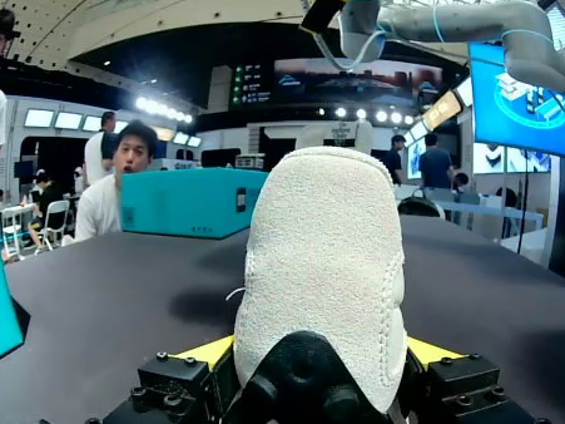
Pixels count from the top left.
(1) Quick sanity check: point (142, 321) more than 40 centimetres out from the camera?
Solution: No.
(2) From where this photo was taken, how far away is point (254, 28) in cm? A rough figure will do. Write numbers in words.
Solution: Five hundred seventeen centimetres.
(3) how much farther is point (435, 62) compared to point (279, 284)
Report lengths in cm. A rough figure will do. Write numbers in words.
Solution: Four hundred fifty-five centimetres.
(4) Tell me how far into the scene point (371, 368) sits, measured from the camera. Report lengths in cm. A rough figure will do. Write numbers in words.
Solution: Six centimetres.
